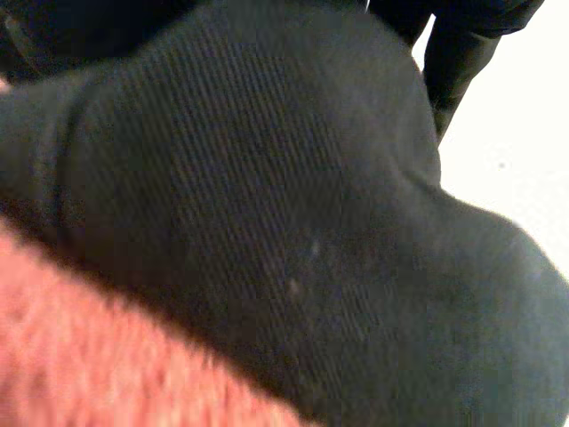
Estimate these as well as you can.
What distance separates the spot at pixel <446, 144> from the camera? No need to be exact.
48 centimeters

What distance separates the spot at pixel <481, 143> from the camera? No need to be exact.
48 centimeters

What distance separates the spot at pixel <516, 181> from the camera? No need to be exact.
46 centimeters

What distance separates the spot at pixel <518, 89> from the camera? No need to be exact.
49 centimeters

